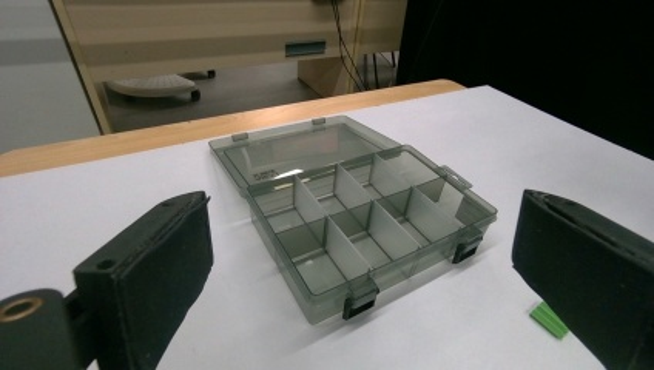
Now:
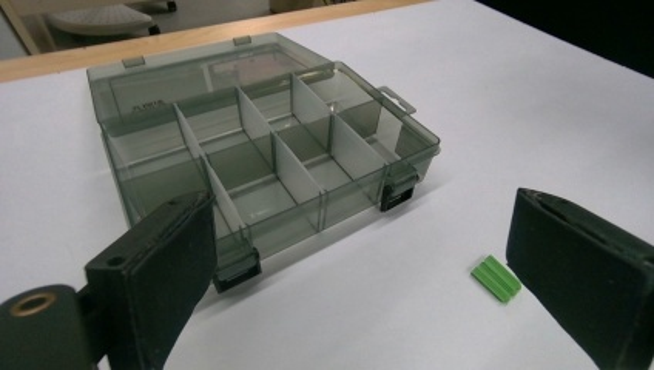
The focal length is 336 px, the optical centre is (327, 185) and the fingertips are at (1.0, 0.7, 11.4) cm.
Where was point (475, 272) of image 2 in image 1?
[533, 314]
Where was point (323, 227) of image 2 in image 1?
[411, 274]
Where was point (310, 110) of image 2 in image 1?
[389, 182]
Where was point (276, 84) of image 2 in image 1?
[363, 160]
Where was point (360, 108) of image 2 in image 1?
[431, 182]
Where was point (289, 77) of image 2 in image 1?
[372, 156]
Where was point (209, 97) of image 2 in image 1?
[317, 170]
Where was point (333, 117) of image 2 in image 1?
[413, 189]
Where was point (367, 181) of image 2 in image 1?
[449, 239]
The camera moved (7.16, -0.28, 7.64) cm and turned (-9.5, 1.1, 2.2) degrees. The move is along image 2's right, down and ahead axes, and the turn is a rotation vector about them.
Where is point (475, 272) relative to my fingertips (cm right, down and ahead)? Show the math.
In image 1: (533, 314)
Lens distortion: small
With the camera's turn undone = (533, 314) rotated by (9.5, -1.1, -2.2) degrees = (519, 245)
Parallax in x = 519 - 475 = 44 px
Pixels from centre = 519 - 327 = 192 px
Depth = (focal length * move right - pixels from centre * move ahead) / parallax = (336 * 7.16 - 192 * 7.64) / 44 = (2405.76 - 1466.88) / 44 = 938.88 / 44 = 21.3 cm
Right of the camera = (x - centre x) * depth / focal length = (475 - 327) * 21.3 / 336 = 9.4 cm
Down from the camera = (y - centre y) * depth / focal length = (272 - 185) * 21.3 / 336 = 5.5 cm
Offset = (right, down, depth) - fingertips = (9.4, 5.5, 21.3) - (1.0, 0.7, 11.4) = (8.4, 4.8, 9.9) cm
If I closed now, would that point be between the fingertips? no
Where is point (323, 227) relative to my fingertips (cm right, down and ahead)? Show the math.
In image 1: (411, 274)
Lens distortion: small
With the camera's turn undone = (411, 274) rotated by (9.5, -1.1, -2.2) degrees = (404, 213)
Parallax in x = 404 - 323 = 81 px
Pixels from centre = 404 - 327 = 77 px
Depth = (focal length * move right - pixels from centre * move ahead) / parallax = (336 * 7.16 - 77 * 7.64) / 81 = (2405.76 - 588.28) / 81 = 1817.48 / 81 = 22.4 cm
Right of the camera = (x - centre x) * depth / focal length = (323 - 327) * 22.4 / 336 = -0.3 cm
Down from the camera = (y - centre y) * depth / focal length = (227 - 185) * 22.4 / 336 = 2.8 cm
Offset = (right, down, depth) - fingertips = (-0.3, 2.8, 22.4) - (1.0, 0.7, 11.4) = (-1.3, 2.1, 11.0) cm
If I closed now, would that point be between the fingertips? no
